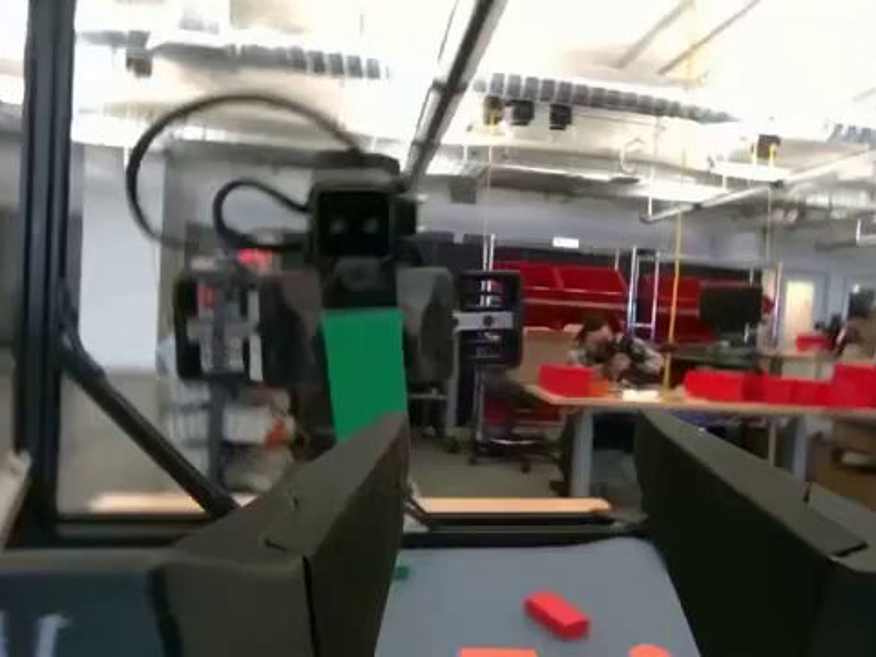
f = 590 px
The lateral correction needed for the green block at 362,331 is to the left.
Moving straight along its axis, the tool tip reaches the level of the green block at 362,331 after 129 millimetres.
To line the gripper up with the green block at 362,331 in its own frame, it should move 53 millimetres to the left and 29 millimetres down.
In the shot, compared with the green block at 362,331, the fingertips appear lower.
